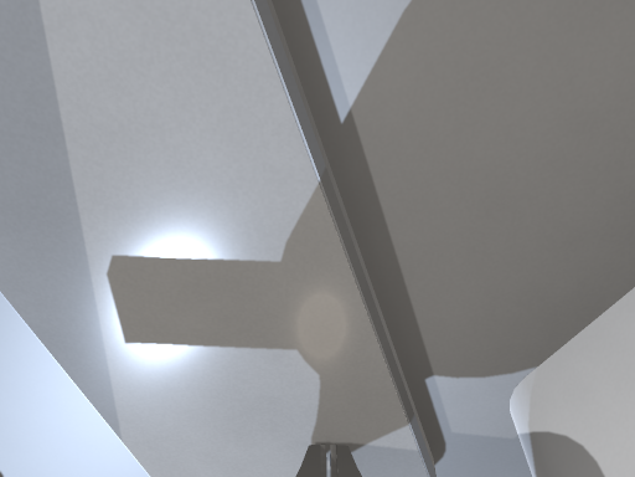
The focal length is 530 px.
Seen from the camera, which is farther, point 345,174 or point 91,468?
point 91,468

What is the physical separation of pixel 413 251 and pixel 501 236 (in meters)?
0.018

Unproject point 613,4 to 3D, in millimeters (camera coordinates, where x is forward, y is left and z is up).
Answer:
(85, -47, 37)

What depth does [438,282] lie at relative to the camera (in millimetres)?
115

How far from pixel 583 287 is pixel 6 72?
0.117 meters

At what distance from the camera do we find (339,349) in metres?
0.115

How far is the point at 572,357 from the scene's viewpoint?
0.394 ft

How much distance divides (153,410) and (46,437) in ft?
0.139

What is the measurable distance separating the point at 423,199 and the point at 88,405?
0.101 meters

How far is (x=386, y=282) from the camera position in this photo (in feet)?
0.379

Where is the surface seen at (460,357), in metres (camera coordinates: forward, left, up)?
(0.127, -0.034, -0.028)

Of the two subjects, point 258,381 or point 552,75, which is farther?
point 258,381

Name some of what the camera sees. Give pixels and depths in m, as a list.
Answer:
- phone (191, 241): 0.101 m

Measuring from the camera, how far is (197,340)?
0.115 m

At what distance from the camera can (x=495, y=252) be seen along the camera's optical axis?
0.111 m

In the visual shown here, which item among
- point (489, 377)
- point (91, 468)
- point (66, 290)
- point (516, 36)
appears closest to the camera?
point (516, 36)

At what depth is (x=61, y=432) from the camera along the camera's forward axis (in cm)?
14.5

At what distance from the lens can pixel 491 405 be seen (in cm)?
13.5
